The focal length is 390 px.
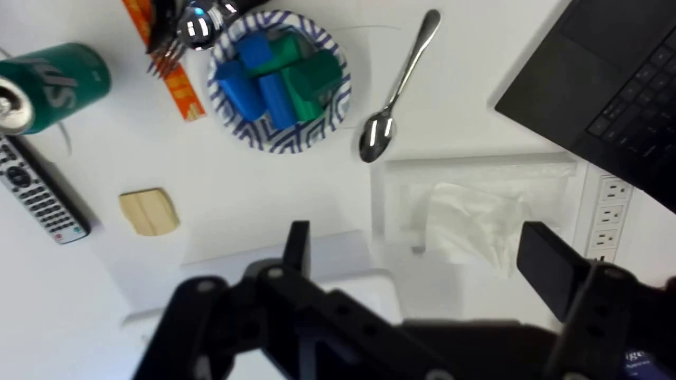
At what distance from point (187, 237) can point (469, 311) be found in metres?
0.449

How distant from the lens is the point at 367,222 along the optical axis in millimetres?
537

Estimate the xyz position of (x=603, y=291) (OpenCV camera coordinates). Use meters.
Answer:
(0.069, 0.026, 0.102)

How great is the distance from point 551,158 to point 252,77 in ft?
1.195

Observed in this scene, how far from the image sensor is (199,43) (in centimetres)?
39.2

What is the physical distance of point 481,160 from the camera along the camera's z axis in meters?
0.479

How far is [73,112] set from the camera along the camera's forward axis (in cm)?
39.1

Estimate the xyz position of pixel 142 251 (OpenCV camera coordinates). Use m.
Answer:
(-0.289, 0.088, 0.566)

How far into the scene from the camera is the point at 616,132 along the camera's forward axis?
1.508ft

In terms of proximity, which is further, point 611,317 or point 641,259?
point 641,259

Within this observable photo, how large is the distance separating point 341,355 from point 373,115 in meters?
0.399

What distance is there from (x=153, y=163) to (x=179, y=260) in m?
0.159

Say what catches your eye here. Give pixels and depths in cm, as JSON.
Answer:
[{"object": "chunky green blocks", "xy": [306, 108], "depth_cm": 40.2}, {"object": "round blue-and-white patterned bowl", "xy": [288, 142], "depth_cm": 44.1}, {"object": "polished metal spoon", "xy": [401, 83], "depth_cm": 44.1}, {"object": "white counter", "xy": [243, 190], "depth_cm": 51.3}]

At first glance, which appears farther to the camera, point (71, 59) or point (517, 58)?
point (517, 58)

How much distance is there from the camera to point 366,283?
56.2 cm

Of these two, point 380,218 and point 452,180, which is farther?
point 380,218

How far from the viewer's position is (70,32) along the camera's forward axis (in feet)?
1.373

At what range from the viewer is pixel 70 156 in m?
0.491
